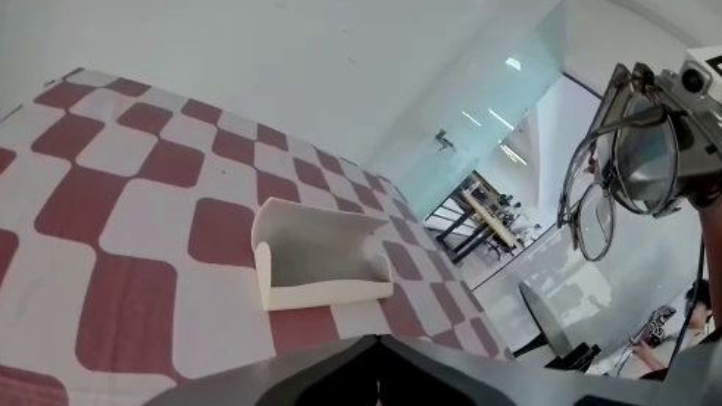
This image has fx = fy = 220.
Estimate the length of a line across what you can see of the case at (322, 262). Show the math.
True span ≈ 9.9 cm
Endpoints: (317, 208), (326, 304)
Apparent span = √((326 - 317)² + (304 - 208)²) = 96 px
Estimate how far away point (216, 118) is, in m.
0.314
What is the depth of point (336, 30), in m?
0.731
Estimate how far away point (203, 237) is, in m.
0.174
